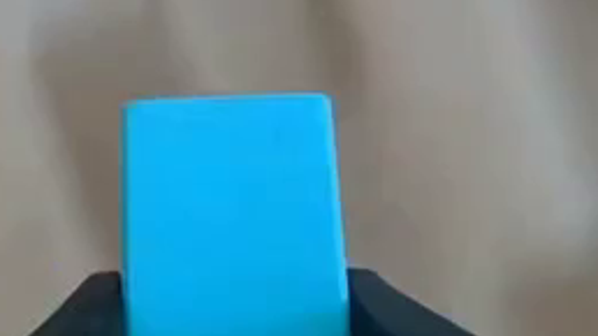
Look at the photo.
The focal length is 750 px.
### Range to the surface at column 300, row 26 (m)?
approximately 0.205 m

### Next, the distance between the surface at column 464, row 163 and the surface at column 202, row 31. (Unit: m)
approximately 0.078 m

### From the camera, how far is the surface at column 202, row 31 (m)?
approximately 0.203 m

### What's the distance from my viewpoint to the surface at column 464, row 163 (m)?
approximately 0.210 m

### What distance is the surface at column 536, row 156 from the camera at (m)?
approximately 0.211 m

